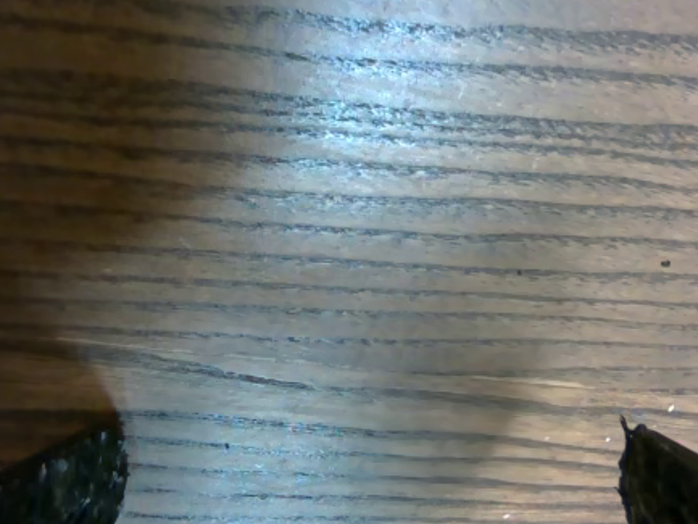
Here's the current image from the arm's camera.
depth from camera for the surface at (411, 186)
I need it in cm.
9.6 centimeters
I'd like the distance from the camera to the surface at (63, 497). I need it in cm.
8.1 centimeters
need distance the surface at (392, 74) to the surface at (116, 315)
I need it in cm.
6.2 centimeters
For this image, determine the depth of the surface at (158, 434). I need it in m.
0.100 meters
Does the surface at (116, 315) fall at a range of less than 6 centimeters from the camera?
no
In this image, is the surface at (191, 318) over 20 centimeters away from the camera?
no
